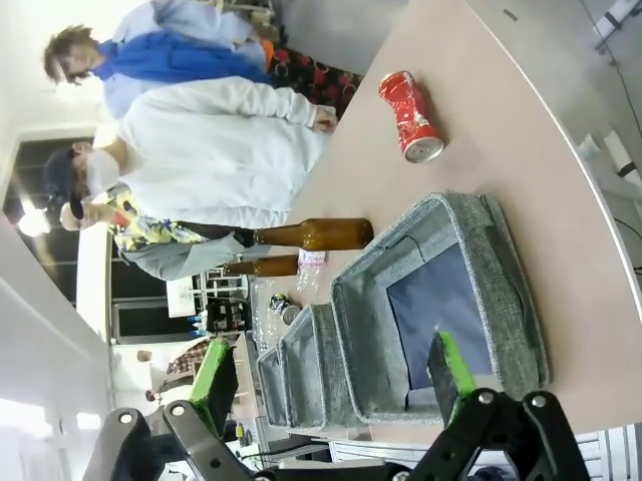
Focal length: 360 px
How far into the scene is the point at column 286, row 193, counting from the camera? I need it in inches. 40.3 inches
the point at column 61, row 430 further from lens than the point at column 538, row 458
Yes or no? yes
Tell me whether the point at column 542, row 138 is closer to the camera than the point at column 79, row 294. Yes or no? yes
